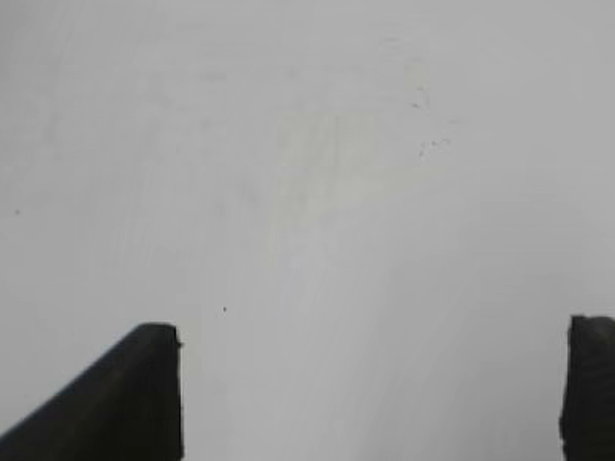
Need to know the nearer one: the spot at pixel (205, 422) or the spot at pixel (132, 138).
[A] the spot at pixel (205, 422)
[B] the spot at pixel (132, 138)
A
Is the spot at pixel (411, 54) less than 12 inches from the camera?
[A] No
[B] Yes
A
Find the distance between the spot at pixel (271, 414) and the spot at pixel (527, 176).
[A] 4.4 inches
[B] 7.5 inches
B
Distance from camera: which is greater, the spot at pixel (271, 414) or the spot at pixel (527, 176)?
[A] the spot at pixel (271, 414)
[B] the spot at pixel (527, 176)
B
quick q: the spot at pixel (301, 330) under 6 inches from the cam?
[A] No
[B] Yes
A
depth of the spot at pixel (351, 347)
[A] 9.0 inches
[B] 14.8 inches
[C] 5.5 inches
B
